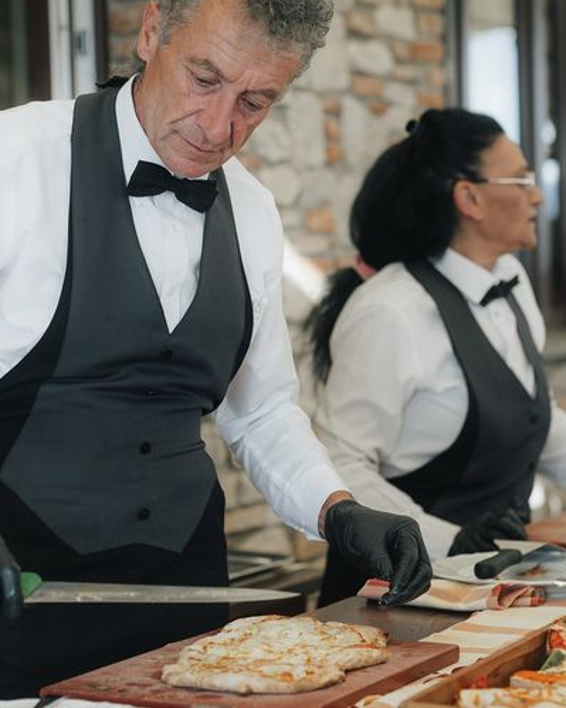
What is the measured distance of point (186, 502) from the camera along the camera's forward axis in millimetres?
2379

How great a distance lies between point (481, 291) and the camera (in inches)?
131

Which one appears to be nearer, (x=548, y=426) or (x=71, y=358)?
(x=71, y=358)

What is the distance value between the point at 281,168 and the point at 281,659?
2.84 metres

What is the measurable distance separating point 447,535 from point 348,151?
2193 mm

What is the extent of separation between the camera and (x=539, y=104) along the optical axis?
673 centimetres

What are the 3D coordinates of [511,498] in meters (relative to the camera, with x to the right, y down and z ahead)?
(0.47, 0.30, 3.38)

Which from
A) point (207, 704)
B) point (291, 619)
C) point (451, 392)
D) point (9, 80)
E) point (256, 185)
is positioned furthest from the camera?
point (9, 80)

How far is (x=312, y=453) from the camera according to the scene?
253 centimetres

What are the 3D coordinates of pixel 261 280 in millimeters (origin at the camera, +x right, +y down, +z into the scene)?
(-33, -114, 2504)

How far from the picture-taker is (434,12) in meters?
5.38

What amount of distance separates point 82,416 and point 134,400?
0.27 ft

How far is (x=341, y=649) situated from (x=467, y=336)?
142cm

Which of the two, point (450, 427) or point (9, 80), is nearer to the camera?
point (450, 427)

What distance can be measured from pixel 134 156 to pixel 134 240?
133 millimetres

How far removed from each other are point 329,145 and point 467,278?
155cm

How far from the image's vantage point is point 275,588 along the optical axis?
3.45 metres

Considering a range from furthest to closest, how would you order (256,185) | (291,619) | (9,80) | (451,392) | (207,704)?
1. (9,80)
2. (451,392)
3. (256,185)
4. (291,619)
5. (207,704)

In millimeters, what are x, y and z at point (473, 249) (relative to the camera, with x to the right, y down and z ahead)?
(399, -221, 3396)

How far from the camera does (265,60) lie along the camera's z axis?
2165 mm

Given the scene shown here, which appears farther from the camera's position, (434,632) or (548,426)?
(548,426)

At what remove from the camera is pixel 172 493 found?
235cm

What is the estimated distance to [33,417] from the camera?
2.22 meters
